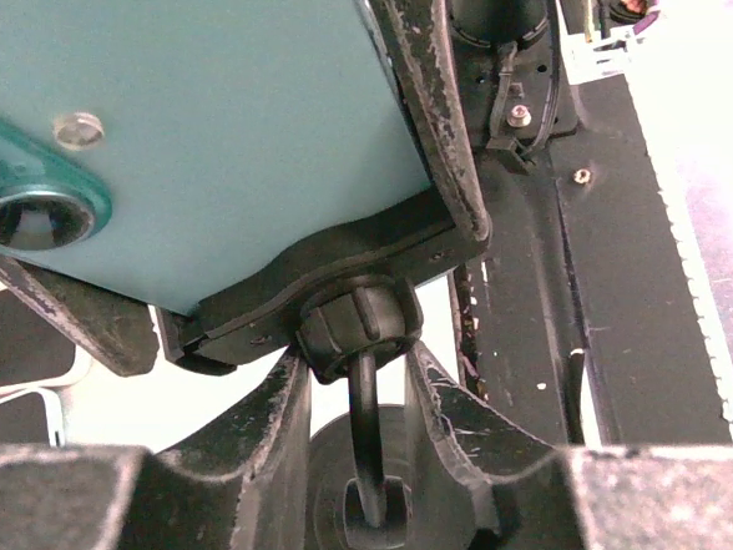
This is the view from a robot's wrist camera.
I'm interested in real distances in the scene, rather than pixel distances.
dist the point at <335, 479> to the point at <621, 354>? Answer: 16.9cm
What is the Euclidean distance between the point at <453, 261> and the point at <248, 378>? Answer: 23.6cm
Which one is farther, camera-wise: the point at <325, 188> or the point at <248, 378>? Answer: the point at <248, 378>
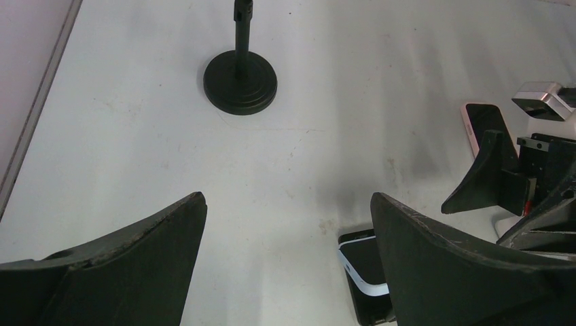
dist the point at <541, 29> to the point at <259, 233>? Answer: 75.4cm
What is the Euclidean distance between the point at <153, 74> and the point at <332, 230>? Answer: 35.0cm
Which one is farther, camera-wise: the point at <332, 230> or the point at <541, 29>? Answer: the point at <541, 29>
